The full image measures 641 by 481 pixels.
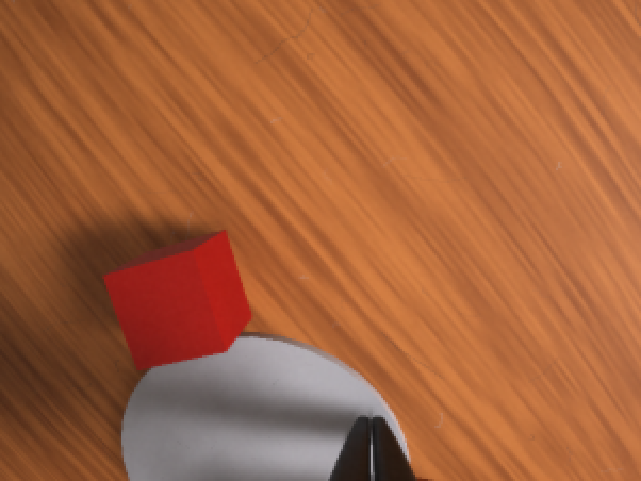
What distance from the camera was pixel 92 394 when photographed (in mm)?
176

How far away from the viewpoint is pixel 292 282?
0.519 ft

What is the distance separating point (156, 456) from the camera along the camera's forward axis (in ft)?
0.567

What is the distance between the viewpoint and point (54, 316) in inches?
6.77

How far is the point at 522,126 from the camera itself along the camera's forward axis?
14.1 centimetres

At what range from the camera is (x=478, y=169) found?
145mm

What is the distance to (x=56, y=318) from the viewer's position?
172 mm

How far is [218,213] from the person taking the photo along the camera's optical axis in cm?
15.7

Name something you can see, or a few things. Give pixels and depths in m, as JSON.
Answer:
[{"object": "block", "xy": [179, 301], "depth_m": 0.135}, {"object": "coaster", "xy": [245, 448], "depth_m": 0.167}]

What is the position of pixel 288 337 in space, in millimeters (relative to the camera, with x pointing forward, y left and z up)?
(162, 9, -28)
